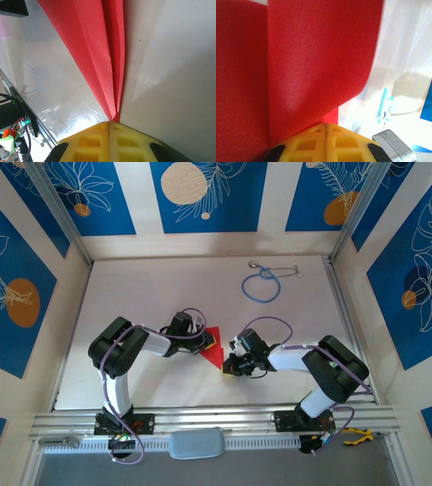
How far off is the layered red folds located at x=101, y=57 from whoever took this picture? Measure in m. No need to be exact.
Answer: 0.07
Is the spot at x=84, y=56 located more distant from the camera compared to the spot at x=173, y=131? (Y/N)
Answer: Y
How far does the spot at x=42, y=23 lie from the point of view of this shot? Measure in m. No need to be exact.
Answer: 0.12
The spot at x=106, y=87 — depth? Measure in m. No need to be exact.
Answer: 0.08
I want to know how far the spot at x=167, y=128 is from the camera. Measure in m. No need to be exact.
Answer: 0.06
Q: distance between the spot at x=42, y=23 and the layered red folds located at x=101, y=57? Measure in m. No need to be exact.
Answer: 0.09
